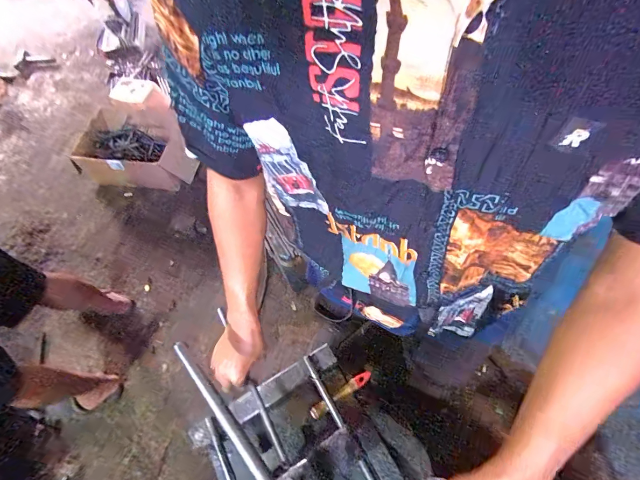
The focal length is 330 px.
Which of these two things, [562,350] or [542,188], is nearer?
[542,188]

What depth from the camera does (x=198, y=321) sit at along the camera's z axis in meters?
1.469

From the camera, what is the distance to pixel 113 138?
5.521ft

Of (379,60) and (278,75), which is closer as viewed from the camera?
(379,60)

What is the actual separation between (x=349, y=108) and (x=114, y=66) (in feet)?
8.816

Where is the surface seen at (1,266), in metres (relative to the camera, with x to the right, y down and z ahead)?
(-0.942, 0.079, 0.965)

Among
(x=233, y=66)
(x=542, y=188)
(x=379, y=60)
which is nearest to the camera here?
(x=379, y=60)

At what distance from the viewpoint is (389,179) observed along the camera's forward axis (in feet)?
0.853

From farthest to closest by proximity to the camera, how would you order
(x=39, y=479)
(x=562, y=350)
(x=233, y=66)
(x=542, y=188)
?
(x=39, y=479)
(x=562, y=350)
(x=233, y=66)
(x=542, y=188)

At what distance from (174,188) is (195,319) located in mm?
1012

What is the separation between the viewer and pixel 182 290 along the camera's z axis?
1.459 m

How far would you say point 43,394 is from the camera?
1173mm

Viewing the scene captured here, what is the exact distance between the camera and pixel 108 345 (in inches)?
52.41

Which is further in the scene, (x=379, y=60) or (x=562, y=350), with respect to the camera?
(x=562, y=350)

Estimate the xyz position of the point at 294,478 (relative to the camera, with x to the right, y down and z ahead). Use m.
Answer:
(-0.035, 0.325, 0.443)

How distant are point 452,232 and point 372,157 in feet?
0.337

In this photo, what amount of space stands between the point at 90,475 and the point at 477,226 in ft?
5.048

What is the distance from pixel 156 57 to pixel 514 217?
2647mm

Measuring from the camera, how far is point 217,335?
4.893 feet

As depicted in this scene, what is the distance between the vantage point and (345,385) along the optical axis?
26.60 inches

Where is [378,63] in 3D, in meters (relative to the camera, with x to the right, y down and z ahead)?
(0.034, -0.104, 0.192)

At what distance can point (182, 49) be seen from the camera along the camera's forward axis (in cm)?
26.0

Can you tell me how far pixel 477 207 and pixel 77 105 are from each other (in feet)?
8.638
